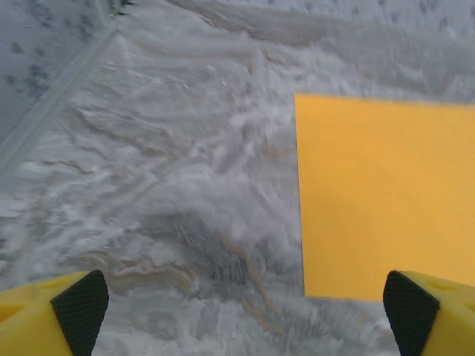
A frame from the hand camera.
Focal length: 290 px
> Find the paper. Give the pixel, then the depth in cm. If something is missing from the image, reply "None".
(386,193), 23 centimeters
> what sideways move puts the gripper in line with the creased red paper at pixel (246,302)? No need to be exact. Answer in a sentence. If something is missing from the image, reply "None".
None
